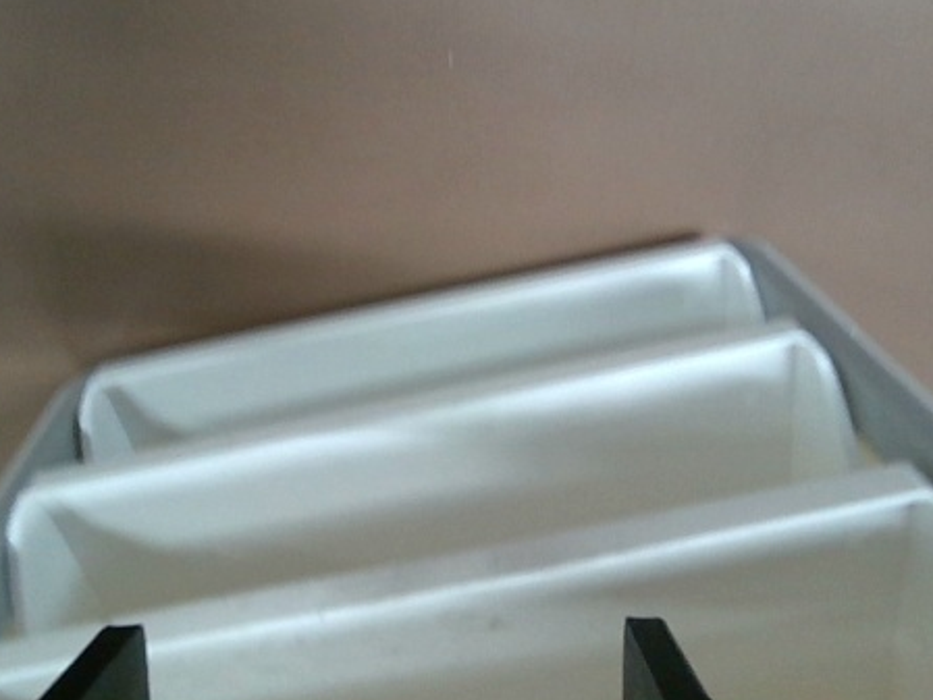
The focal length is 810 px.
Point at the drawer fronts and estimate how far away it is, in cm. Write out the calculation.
Location: (435, 447)
Opposite edges: (11, 556), (840, 390)
Apparent size = √((840 − 11)² + (556 − 390)²) = 845 px
True size ≈ 25.3 cm
Depth = focal length × true size / apparent size = 810 × 25.3 / 845 = 24.3 cm
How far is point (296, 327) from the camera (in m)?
0.315
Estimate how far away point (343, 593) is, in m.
0.197
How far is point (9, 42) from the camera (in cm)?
26.4
